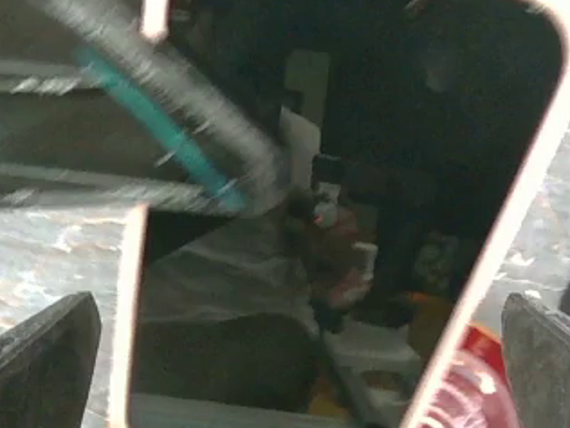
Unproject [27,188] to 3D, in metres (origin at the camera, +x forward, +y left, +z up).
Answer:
(0.139, 0.050, 0.005)

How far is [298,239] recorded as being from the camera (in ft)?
0.48

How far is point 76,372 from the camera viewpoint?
0.447 ft

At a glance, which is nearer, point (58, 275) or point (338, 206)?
point (338, 206)

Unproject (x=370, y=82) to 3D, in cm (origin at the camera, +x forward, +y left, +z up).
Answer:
(12.5, -1.5, 2.3)

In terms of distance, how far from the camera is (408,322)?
0.15 metres

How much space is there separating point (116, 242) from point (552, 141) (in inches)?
15.99

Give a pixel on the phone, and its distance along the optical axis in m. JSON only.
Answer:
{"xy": [349, 176], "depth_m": 0.137}

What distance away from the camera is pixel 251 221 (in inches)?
5.82

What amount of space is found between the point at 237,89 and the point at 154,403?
91 millimetres

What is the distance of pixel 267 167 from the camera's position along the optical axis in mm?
133

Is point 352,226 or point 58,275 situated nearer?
point 352,226

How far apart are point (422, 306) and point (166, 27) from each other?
76 millimetres

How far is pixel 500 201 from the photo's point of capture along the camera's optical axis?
131mm

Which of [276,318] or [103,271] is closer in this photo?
[276,318]

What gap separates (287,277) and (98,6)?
0.220 ft

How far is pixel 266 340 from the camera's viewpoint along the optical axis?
0.16m

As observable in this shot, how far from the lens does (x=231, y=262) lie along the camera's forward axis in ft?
0.51
